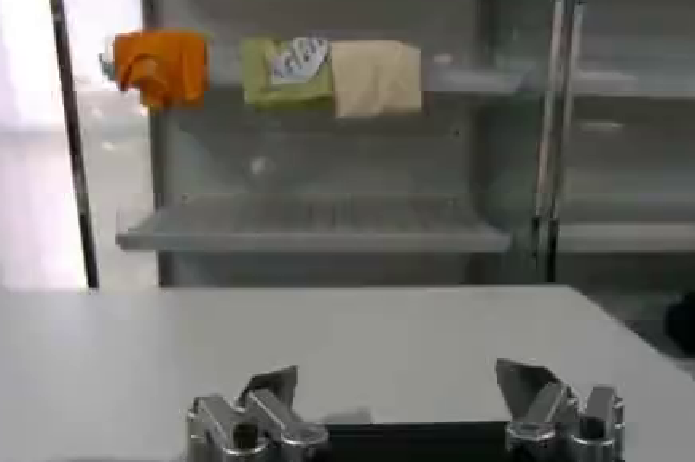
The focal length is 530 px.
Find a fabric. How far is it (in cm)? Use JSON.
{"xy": [157, 56], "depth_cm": 107.9}
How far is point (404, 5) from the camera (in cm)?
148.4
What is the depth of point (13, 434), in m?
0.372
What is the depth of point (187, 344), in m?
0.518
